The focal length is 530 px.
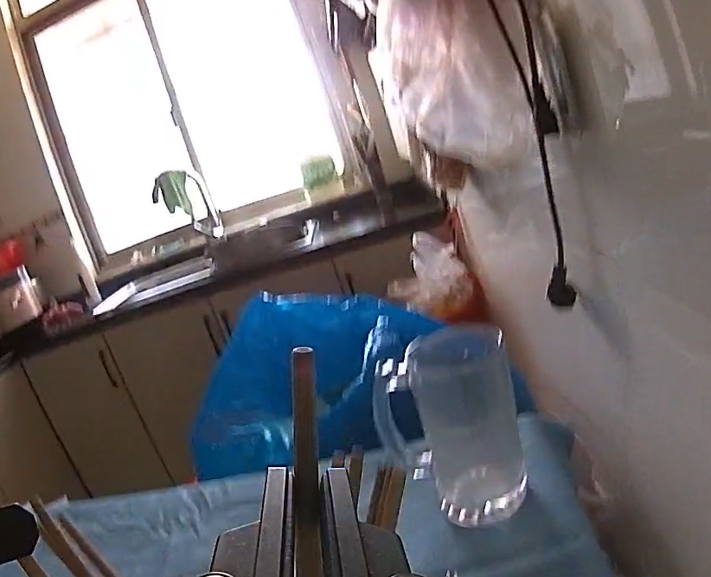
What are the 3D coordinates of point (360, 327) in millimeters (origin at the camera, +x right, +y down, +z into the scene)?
(7, 60, 822)

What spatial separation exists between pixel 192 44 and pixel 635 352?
195.1 centimetres

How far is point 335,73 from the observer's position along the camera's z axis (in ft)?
5.97

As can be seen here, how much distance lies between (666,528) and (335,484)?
1.639 feet

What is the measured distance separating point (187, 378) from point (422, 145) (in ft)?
3.27

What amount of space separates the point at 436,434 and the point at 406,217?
107.5cm

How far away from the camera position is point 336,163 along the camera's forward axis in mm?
1988

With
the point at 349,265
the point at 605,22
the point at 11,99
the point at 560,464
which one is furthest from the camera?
the point at 11,99

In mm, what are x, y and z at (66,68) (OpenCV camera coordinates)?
(-1183, -970, 1874)

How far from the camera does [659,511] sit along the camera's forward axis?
45.2 cm

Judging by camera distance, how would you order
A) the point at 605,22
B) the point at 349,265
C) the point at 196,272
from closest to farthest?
the point at 605,22, the point at 349,265, the point at 196,272

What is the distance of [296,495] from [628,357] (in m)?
0.48

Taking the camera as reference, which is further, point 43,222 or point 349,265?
point 43,222

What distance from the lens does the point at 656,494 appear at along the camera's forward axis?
45.7 centimetres

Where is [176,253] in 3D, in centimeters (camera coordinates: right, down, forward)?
(-68.3, -14.2, 196.7)

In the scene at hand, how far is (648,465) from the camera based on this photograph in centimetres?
47.5

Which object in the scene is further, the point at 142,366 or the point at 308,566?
the point at 142,366

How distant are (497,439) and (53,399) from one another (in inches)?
63.42

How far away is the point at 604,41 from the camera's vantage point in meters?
0.36

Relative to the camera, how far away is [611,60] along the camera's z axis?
0.36 meters

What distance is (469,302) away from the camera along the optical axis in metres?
1.24

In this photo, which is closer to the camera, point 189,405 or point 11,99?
point 189,405

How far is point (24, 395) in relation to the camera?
4.846 feet
